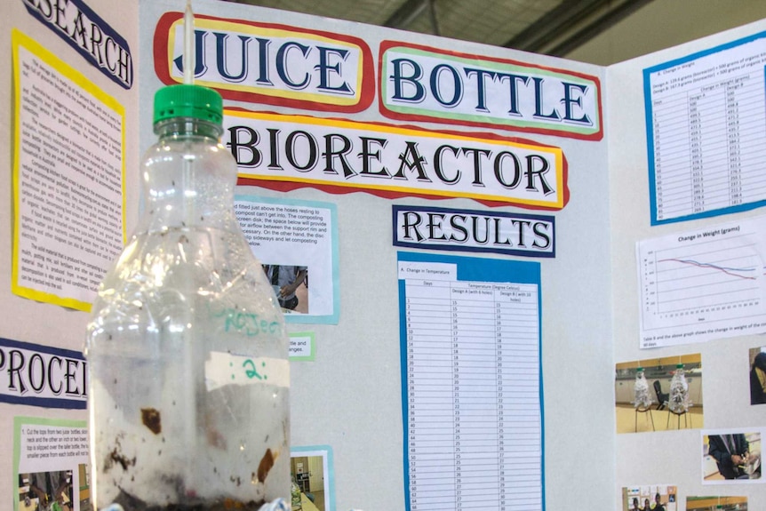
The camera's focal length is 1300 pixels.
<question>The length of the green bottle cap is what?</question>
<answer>0.042 m.</answer>
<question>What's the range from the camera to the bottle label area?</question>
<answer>0.820 m.</answer>
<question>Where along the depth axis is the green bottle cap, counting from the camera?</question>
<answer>0.816 m.</answer>
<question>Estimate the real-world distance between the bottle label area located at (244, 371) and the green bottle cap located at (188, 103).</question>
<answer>0.171 m.</answer>
